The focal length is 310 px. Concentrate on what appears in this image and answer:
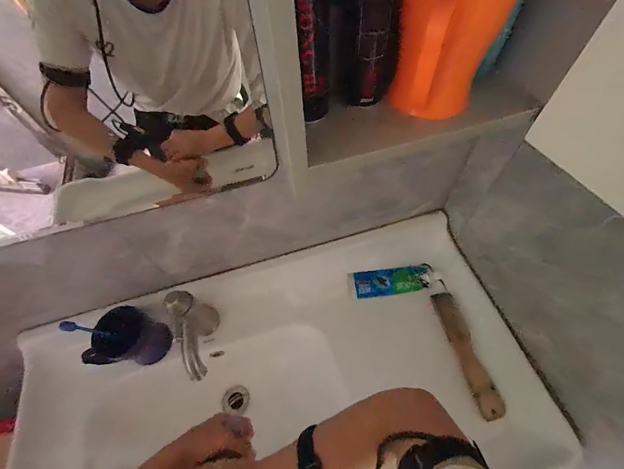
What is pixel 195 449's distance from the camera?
403 millimetres

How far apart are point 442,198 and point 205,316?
0.524 metres

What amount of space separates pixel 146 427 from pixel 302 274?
1.447 ft

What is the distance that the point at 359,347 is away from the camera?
2.088ft

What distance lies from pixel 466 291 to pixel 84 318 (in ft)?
2.546

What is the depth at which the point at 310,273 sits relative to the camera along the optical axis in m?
0.663

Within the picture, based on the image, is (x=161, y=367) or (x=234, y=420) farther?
(x=161, y=367)

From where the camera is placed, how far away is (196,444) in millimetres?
407

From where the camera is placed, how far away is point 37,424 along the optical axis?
1.897 feet

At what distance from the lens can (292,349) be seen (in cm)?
65.3

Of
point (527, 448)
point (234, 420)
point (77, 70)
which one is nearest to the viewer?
point (234, 420)

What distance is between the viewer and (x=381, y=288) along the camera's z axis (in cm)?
66.8

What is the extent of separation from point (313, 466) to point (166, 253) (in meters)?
0.395

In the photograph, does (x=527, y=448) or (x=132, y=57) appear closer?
(x=527, y=448)

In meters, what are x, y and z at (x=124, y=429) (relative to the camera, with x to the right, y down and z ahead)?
(-0.375, 0.389, 0.611)

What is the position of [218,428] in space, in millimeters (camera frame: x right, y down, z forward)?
(-131, 273, 429)

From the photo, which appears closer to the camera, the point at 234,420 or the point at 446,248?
the point at 234,420

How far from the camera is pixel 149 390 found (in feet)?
2.085

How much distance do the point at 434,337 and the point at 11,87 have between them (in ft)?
8.160

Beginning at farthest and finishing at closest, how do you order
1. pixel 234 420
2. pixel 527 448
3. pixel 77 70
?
pixel 77 70 > pixel 527 448 > pixel 234 420

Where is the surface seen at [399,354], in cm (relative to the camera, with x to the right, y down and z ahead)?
(17.7, 24.5, 62.3)

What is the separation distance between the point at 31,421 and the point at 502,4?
0.921 m

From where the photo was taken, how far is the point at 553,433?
0.490 metres
